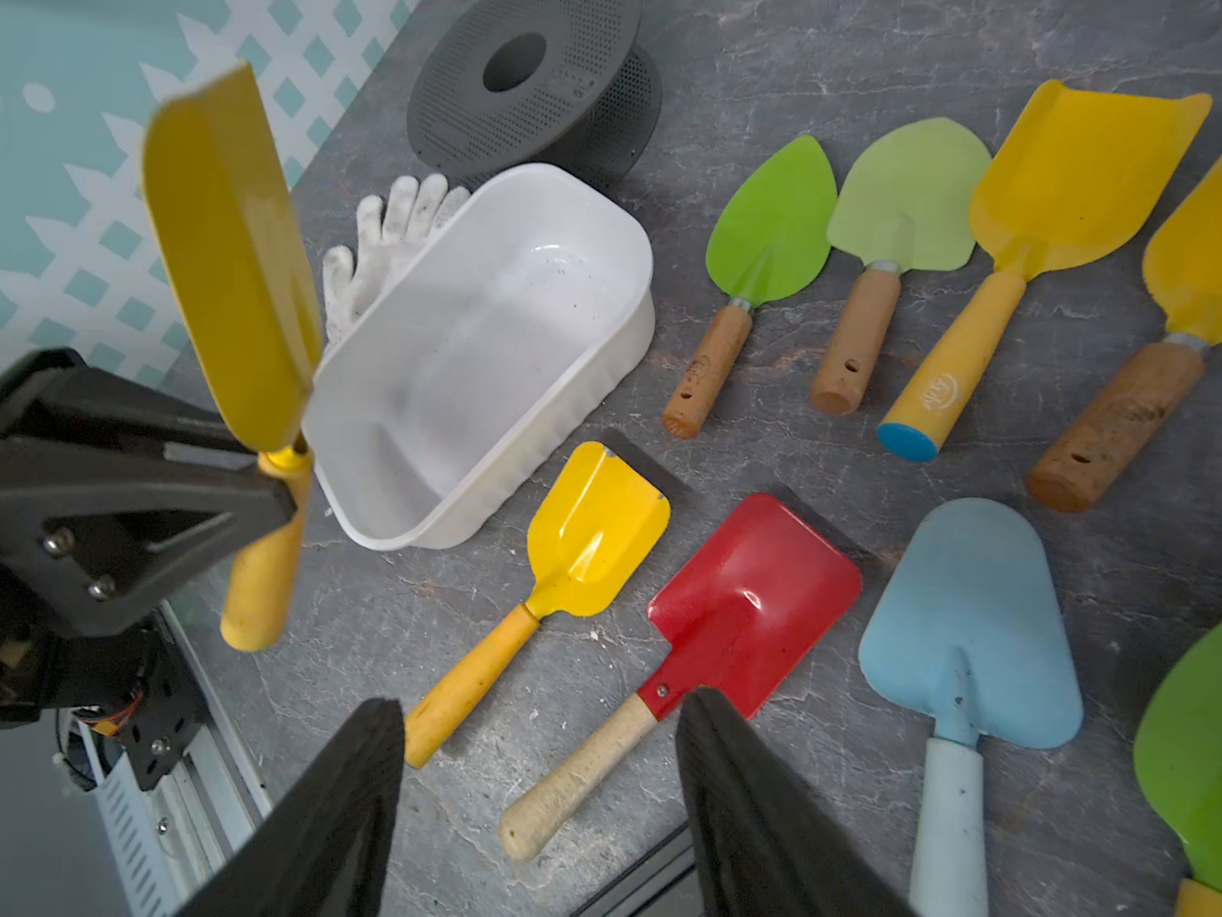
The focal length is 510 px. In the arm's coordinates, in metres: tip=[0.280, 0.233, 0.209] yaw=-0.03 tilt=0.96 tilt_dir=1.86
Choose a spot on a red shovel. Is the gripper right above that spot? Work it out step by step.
Red shovel: pixel (767, 584)
Where the gripper would land: (700, 712)
Offset right in the picture ≈ 0.041 m
Offset up in the picture ≈ 0.055 m
Picture right, in the arm's axes = (cos(yaw), sin(yaw)) = (cos(-0.03), sin(-0.03)) = (1.000, -0.030)
Picture up, in the arm's axes = (-sin(yaw), cos(yaw)) = (0.030, 1.000)
Move = offset right * picture right + offset up * picture up = 0.041 * (1.000, -0.030) + 0.055 * (0.030, 1.000) = (0.043, 0.054) m
Goal = tip + move = (0.280, 0.233) + (0.043, 0.054) = (0.323, 0.287) m
Distance to move = sqrt(0.043^2 + 0.054^2) = 0.069 m
Lined up (within 0.02 m)? 0.069 >= 0.02, so no
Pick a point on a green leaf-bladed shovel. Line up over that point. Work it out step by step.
Green leaf-bladed shovel: pixel (767, 243)
Where the gripper would land: (700, 712)
Offset right in the picture ≈ 0.073 m
Offset up in the picture ≈ 0.249 m
Picture right, in the arm's axes = (cos(yaw), sin(yaw)) = (cos(-0.03), sin(-0.03)) = (1.000, -0.030)
Picture up, in the arm's axes = (-sin(yaw), cos(yaw)) = (0.030, 1.000)
Move = offset right * picture right + offset up * picture up = 0.073 * (1.000, -0.030) + 0.249 * (0.030, 1.000) = (0.080, 0.247) m
Goal = tip + move = (0.280, 0.233) + (0.080, 0.247) = (0.360, 0.480) m
Distance to move = sqrt(0.080^2 + 0.247^2) = 0.260 m
Already lined up (within 0.02 m)? 0.260 >= 0.02, so no
